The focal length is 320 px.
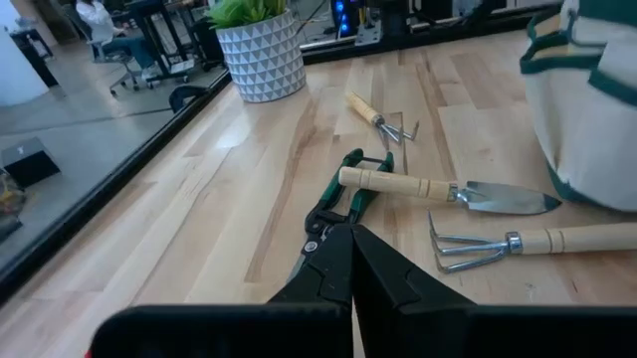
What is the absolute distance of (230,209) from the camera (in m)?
0.336

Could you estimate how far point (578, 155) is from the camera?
20.8 centimetres

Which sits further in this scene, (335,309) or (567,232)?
(567,232)

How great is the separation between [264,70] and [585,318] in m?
0.550

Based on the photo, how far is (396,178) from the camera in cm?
27.7

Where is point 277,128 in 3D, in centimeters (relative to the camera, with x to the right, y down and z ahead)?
(-6.5, -7.8, 47.2)

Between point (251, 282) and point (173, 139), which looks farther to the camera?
point (173, 139)

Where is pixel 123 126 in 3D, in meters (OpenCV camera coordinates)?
(-2.073, -0.580, 3.353)

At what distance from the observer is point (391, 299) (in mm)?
62

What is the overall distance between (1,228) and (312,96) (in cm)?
273.1

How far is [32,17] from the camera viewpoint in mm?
4651

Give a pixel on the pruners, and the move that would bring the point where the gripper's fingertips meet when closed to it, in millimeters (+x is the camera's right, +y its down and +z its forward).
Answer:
(338, 200), offset (6, -2, 197)

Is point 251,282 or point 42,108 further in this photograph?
point 42,108

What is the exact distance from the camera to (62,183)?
2.591m

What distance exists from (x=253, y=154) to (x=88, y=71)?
20.575 ft

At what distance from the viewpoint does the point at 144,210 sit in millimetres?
370

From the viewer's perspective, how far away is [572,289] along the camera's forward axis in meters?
0.194

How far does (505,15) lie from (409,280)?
731mm
